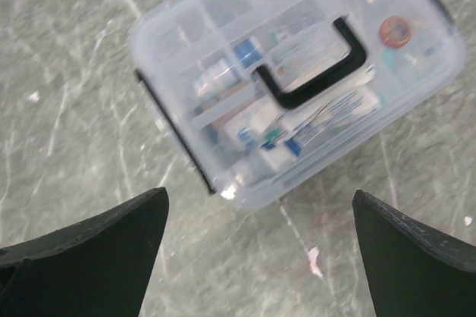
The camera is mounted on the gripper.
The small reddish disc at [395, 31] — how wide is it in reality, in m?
0.024 metres.
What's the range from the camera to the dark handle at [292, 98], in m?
0.235 metres.
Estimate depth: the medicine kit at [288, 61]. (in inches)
9.4 inches.
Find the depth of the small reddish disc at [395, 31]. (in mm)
249 millimetres.
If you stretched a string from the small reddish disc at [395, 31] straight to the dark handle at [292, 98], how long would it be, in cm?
9.7 centimetres.
